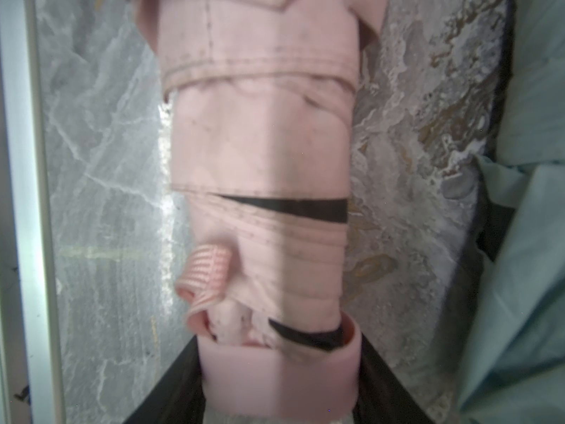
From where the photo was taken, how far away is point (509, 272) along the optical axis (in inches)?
2.93

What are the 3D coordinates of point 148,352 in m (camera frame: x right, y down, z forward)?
(-0.055, 0.053, 0.096)

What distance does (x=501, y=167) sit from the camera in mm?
84

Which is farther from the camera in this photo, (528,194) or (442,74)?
(442,74)

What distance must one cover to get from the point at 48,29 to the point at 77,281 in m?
0.082

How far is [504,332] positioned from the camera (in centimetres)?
7.5

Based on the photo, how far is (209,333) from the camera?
0.067m

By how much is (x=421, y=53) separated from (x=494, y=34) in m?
0.031

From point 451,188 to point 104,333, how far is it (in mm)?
152

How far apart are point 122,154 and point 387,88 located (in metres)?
0.102

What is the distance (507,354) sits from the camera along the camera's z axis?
0.078 meters

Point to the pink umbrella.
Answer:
(259, 154)

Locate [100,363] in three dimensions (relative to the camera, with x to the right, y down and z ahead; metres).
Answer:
(-0.074, 0.057, 0.095)

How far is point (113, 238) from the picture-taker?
0.088 meters

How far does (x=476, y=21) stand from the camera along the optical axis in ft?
0.303

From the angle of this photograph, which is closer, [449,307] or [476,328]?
[476,328]

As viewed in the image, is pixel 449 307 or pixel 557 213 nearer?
pixel 557 213

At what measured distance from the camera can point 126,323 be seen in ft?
0.307
